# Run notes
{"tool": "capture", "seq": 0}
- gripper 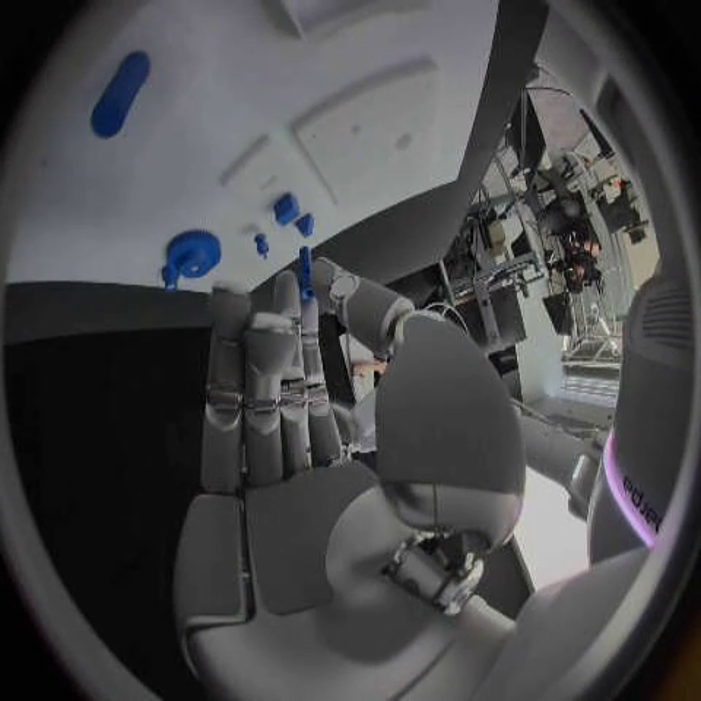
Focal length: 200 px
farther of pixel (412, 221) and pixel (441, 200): Pixel (412, 221).
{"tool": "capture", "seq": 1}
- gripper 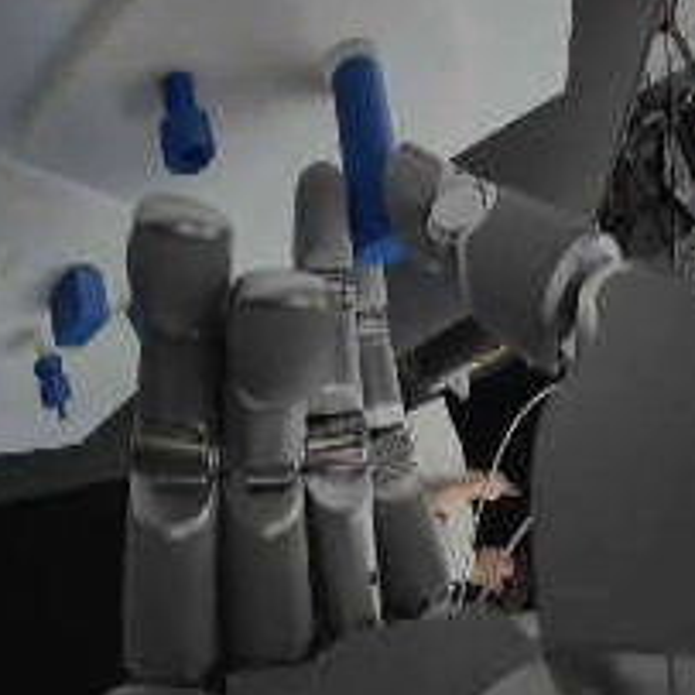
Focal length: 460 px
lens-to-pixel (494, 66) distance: 17.0 centimetres.
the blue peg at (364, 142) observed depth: 12.7 centimetres.
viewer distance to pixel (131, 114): 12.0 centimetres.
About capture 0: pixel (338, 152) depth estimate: 13.8 centimetres.
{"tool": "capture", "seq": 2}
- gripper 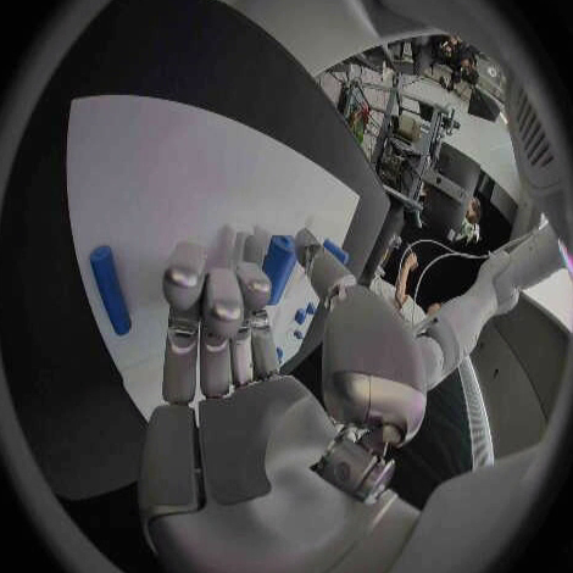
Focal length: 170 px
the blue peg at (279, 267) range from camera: 15.0 centimetres.
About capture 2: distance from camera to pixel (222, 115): 7.9 centimetres.
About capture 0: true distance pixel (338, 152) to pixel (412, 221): 21.9 centimetres.
